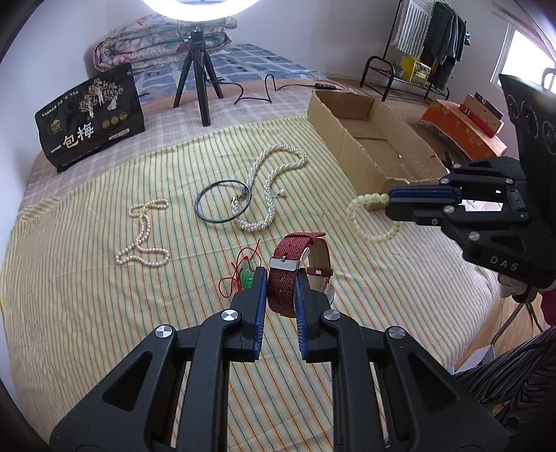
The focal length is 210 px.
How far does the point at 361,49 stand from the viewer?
1.524 meters

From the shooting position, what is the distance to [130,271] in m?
0.186

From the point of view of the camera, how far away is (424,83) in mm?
1581

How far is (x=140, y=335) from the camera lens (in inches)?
5.98

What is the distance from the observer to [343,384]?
45 millimetres

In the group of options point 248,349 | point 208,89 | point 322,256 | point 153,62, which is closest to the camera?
point 248,349

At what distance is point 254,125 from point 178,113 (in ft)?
0.618

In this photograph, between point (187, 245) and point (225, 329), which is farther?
point (187, 245)

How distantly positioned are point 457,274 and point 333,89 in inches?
23.14

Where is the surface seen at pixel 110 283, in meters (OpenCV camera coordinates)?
(-0.184, 0.071, 0.173)

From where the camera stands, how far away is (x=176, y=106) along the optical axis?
1.343ft

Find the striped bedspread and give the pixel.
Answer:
[104, 313]

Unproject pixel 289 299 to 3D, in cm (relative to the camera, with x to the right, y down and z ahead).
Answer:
(0.6, 4.3, 10.9)

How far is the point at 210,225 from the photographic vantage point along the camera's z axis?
23.4cm

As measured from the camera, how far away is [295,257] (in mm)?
118

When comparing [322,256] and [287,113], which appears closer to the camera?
[322,256]

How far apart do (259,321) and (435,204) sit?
13.0 centimetres

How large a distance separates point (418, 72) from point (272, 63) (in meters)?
1.777
